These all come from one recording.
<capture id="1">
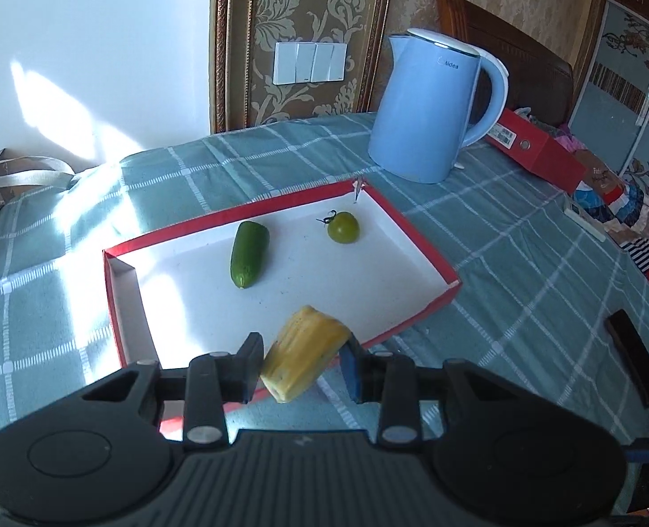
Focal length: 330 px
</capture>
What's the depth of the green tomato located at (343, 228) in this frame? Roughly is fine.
around 36 centimeters
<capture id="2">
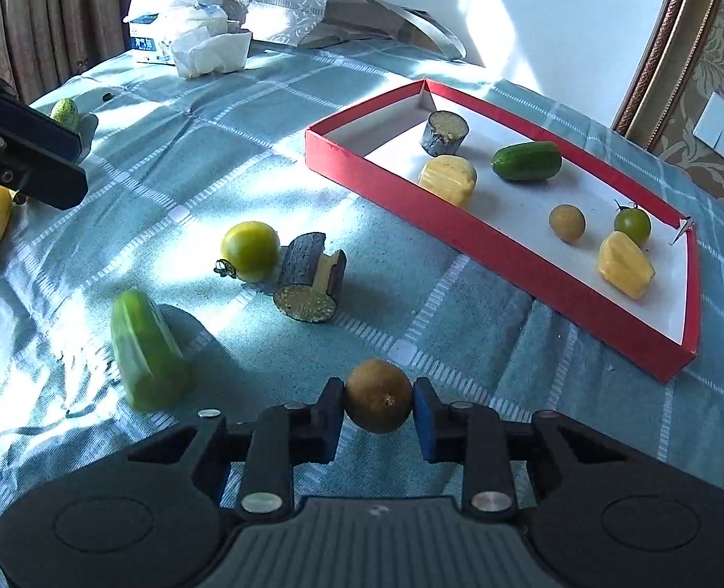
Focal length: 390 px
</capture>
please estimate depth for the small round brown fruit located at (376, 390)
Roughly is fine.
around 13 centimeters
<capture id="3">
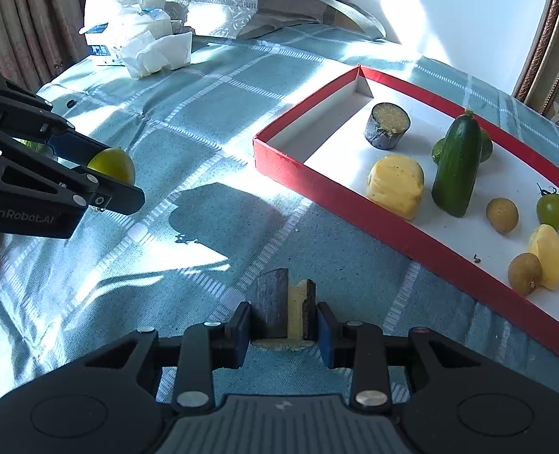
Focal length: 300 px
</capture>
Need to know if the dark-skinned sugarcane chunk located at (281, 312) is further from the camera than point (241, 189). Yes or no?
no
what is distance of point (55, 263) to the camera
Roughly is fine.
around 19 centimeters
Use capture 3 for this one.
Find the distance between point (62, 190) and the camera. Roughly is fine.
around 10 centimeters
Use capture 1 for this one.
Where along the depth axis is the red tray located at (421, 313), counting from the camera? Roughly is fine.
around 29 centimeters
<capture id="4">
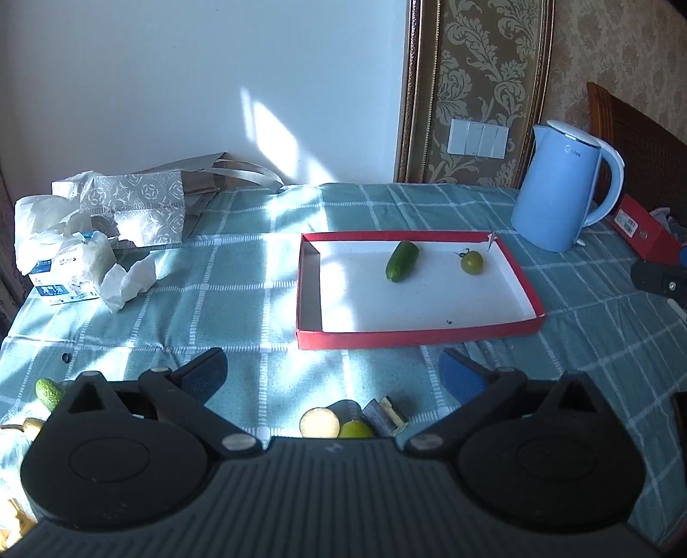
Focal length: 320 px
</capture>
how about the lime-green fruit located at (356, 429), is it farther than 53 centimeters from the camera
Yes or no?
no
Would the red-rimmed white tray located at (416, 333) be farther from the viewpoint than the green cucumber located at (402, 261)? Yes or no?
no
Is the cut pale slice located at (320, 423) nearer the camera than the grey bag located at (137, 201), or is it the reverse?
the cut pale slice
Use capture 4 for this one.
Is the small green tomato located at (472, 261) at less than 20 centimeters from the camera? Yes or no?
no
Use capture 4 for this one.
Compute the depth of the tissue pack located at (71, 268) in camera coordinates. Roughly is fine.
around 35 centimeters
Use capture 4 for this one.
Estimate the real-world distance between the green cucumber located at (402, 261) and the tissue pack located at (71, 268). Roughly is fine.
around 48 centimeters
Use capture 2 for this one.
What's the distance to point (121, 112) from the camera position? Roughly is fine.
around 35 centimeters
